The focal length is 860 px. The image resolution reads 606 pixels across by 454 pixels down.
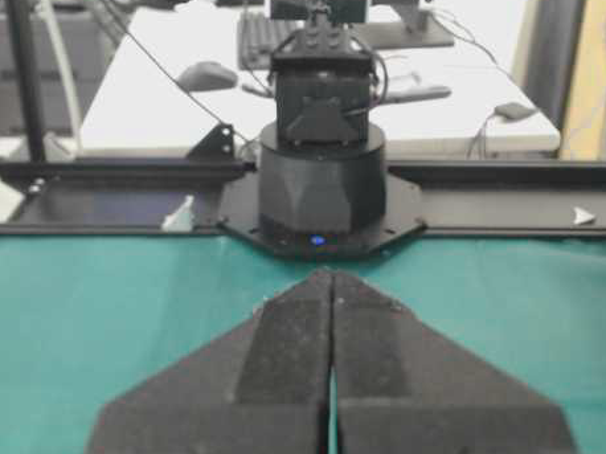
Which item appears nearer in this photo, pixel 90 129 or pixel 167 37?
pixel 90 129

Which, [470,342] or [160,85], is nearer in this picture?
[470,342]

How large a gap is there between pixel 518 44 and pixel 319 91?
4.463 feet

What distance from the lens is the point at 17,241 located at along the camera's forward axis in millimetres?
807

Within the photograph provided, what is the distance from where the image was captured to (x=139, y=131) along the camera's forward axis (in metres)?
1.098

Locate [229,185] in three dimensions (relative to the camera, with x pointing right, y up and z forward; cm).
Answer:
(-7.5, 4.2, 88.3)

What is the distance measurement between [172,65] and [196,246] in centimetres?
62.2

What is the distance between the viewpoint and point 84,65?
3088 mm

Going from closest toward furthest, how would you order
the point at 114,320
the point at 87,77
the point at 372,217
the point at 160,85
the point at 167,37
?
the point at 114,320, the point at 372,217, the point at 160,85, the point at 167,37, the point at 87,77

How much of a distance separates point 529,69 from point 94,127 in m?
1.190

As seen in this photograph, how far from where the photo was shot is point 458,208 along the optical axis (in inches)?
34.84

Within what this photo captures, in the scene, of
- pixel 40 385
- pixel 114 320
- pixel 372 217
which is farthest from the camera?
pixel 372 217

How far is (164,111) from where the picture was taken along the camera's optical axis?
116.5 cm

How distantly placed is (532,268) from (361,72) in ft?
0.788

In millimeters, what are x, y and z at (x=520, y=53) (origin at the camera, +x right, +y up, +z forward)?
(493, 392, 1952)

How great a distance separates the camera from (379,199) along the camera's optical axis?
787 millimetres

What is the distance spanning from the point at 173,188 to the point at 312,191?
0.727 feet

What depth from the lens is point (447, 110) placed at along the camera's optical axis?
1.174 meters

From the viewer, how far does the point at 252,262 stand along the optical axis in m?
0.772

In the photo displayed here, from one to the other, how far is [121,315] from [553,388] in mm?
341

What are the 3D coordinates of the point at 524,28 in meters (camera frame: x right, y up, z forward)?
(0.497, 0.445, 1.935)

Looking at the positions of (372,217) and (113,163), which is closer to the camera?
(372,217)

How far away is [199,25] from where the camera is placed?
156.9 centimetres
